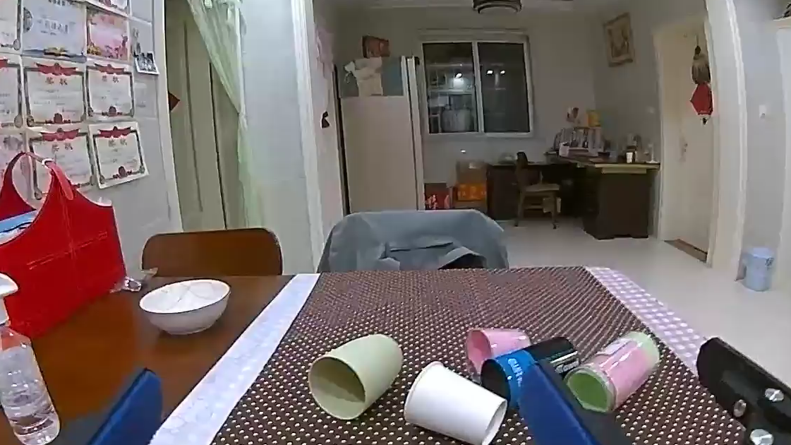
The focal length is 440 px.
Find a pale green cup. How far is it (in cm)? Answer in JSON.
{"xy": [353, 364], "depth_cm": 44.4}
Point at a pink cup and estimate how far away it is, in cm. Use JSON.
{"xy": [482, 342], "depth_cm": 50.4}
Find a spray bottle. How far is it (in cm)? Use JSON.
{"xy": [27, 406], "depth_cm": 39.3}
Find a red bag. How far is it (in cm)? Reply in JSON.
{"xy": [63, 262], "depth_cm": 79.3}
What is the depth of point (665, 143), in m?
3.104
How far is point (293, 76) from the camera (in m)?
2.428
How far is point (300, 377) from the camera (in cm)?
55.8
